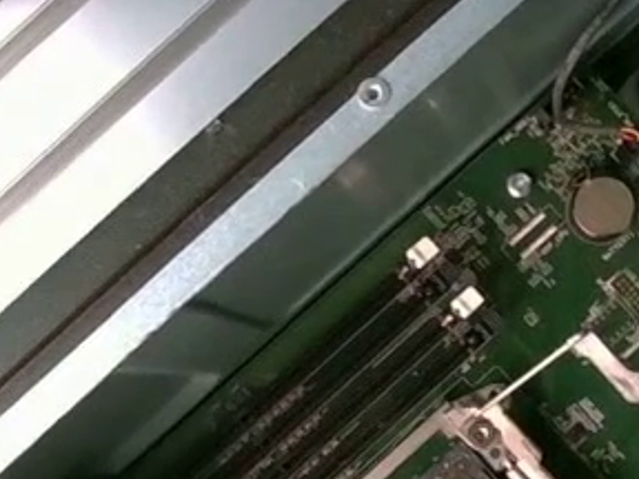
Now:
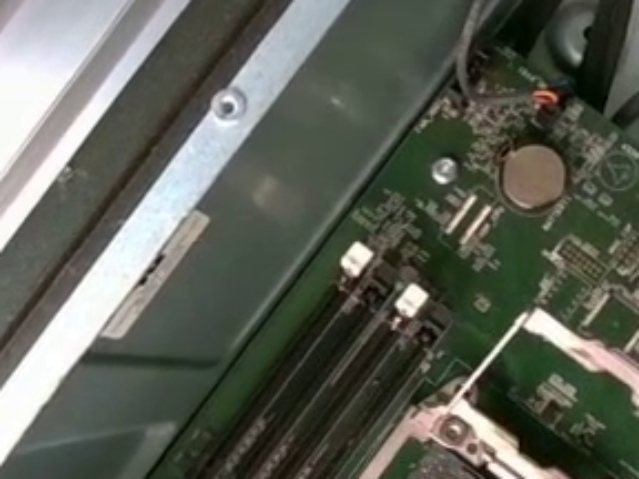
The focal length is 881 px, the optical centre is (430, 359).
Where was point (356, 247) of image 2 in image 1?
[424, 241]
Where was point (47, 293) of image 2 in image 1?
[174, 232]
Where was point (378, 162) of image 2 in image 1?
[458, 165]
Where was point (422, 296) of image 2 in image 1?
[478, 299]
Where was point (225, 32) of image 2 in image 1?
[384, 25]
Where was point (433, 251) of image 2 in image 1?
[494, 259]
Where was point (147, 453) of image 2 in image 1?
[187, 397]
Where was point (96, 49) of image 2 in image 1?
[208, 6]
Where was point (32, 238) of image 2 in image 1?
[171, 179]
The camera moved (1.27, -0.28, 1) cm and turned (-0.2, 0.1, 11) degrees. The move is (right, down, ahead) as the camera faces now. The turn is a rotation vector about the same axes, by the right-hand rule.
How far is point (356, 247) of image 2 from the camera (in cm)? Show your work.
Same point in image 1: (424, 241)
Lens distortion: small
Without the rotation = (424, 241) rotated by (0.2, -0.1, -11) degrees = (400, 241)
Shift in x = 400 - 356 = 44 px
Pixels from centre = 400 - 430 = -30 px
Depth = (focal length * move right - pixels from centre * move ahead) / shift = (881 * 1.27 - (-30) * 1) / 44 = (1118.87 - (-30)) / 44 = 1148.87 / 44 = 26.1 cm
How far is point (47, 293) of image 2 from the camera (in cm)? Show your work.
Same point in image 1: (174, 232)
Lens distortion: small
Without the rotation = (174, 232) rotated by (0.2, -0.1, -11) degrees = (152, 280)
Shift in x = 152 - 47 = 105 px
Pixels from centre = 152 - 430 = -278 px
Depth = (focal length * move right - pixels from centre * move ahead) / shift = (881 * 1.27 - (-278) * 1) / 105 = (1118.87 - (-278)) / 105 = 1396.87 / 105 = 13.3 cm
